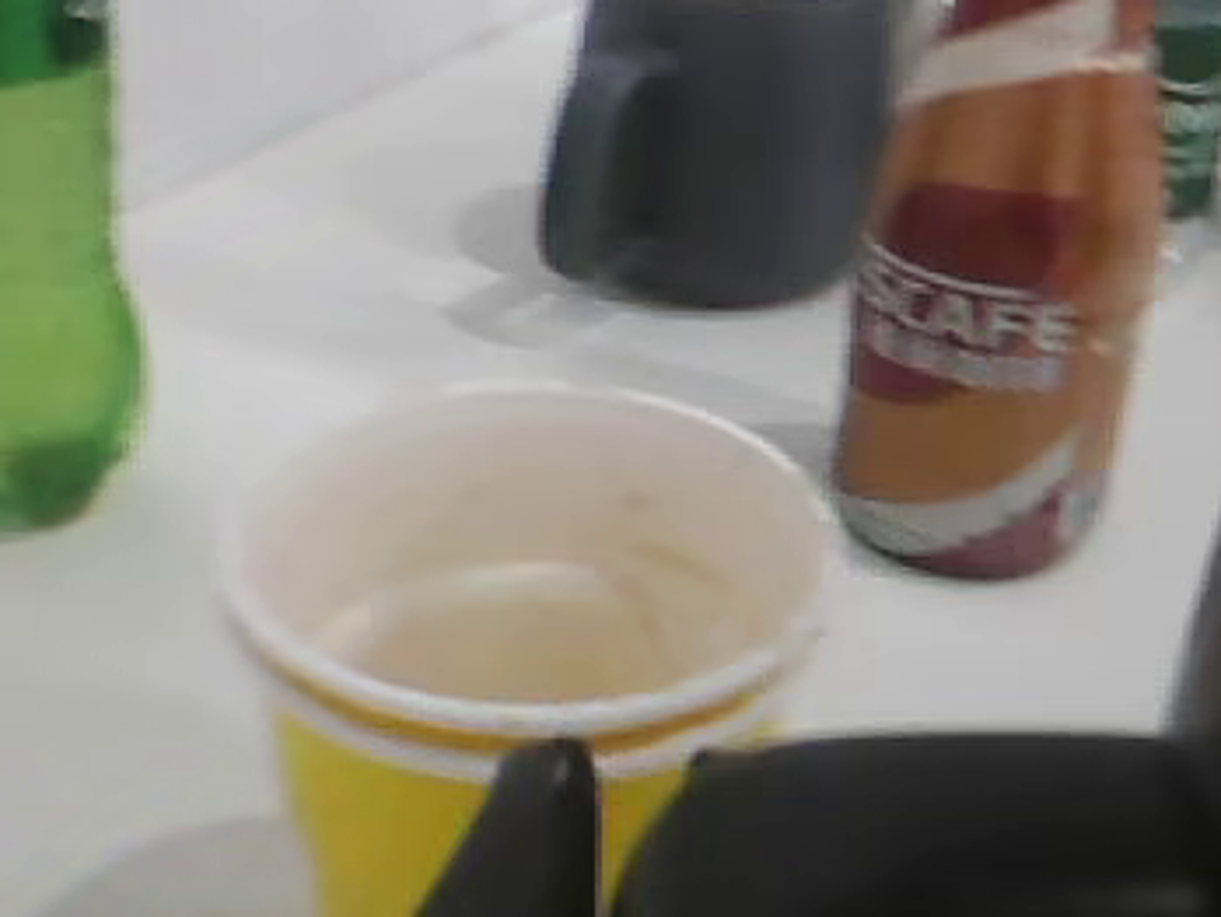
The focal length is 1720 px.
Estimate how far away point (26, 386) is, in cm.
33.3
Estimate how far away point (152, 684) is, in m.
0.304
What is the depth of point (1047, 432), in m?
0.325
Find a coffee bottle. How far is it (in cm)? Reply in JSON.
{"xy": [1005, 229], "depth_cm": 30.9}
